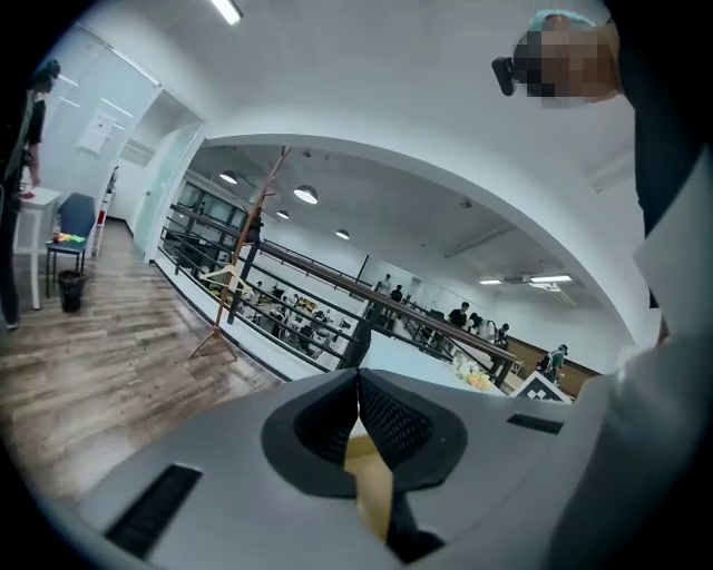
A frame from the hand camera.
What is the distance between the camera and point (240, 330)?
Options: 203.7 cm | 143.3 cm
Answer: 143.3 cm
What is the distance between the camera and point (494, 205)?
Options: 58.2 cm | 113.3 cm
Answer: 113.3 cm
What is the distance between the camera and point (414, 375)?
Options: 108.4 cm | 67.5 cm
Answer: 67.5 cm
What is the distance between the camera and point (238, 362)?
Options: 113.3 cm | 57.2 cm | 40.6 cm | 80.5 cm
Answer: 113.3 cm
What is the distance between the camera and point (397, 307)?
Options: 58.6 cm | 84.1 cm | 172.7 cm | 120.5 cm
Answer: 120.5 cm
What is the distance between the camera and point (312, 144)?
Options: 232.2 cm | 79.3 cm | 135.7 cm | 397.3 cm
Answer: 135.7 cm
